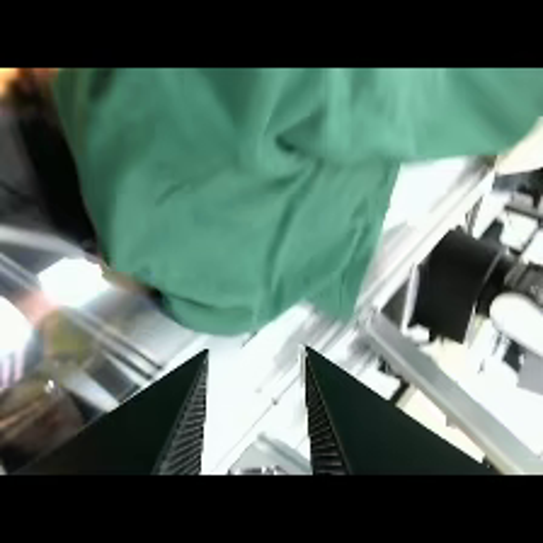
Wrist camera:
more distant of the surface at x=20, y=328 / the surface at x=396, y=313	surface at x=396, y=313
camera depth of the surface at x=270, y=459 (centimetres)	48
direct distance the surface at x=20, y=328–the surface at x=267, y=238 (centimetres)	19
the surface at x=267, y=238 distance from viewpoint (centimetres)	41
